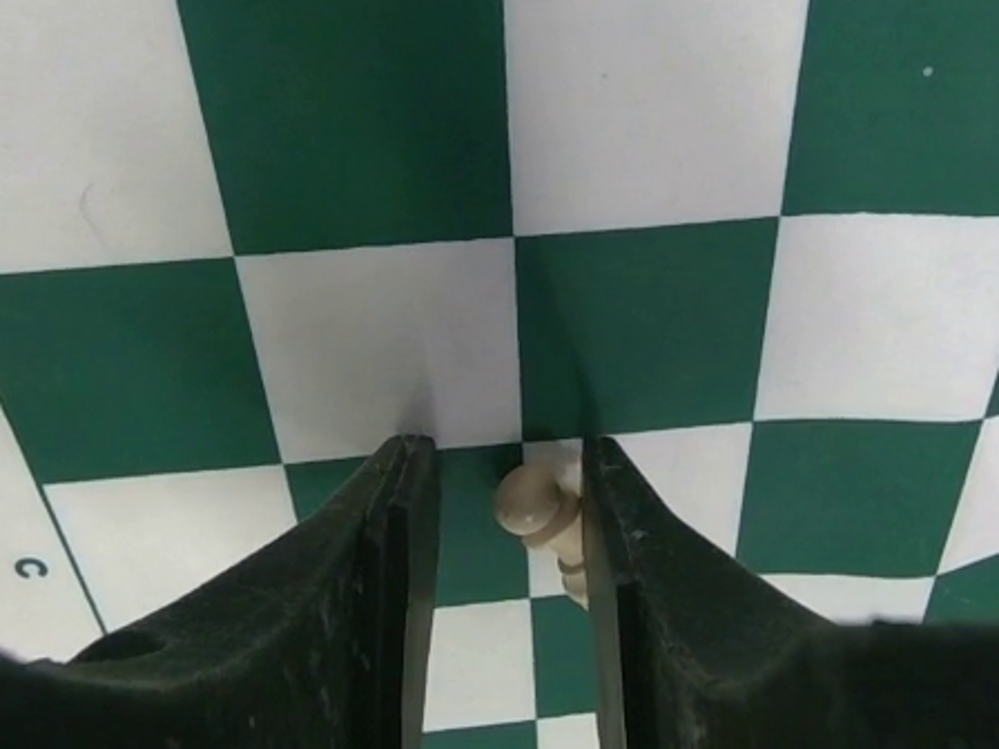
### Q: lateral offset of the board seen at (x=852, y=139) from the end effector's fingertips. I need it in inches.
right 1.8

### How far ahead of the fingertips, along the approach axis, is the board? I need it in inches. Just the number.
0.8

